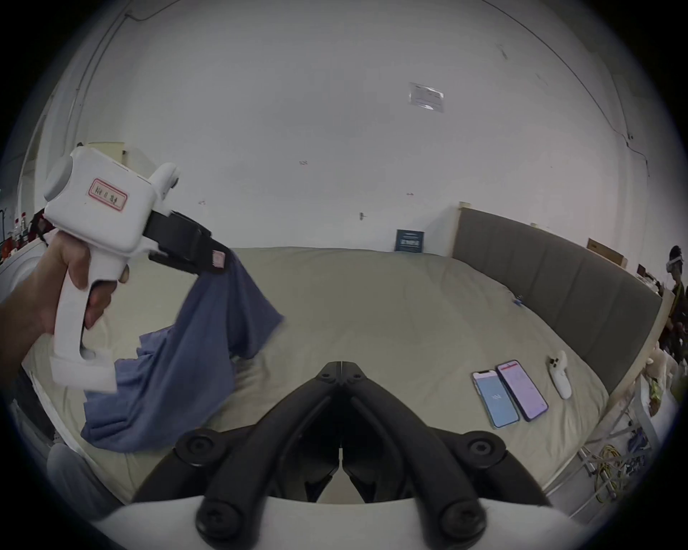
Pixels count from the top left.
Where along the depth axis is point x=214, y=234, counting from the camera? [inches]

42.7 in

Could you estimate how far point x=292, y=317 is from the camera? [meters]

0.502 m

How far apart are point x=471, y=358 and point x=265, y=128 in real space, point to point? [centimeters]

133.2 cm

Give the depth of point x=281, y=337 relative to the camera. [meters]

0.433 m

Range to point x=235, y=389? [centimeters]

29.2 cm

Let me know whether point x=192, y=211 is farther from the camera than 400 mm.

Yes

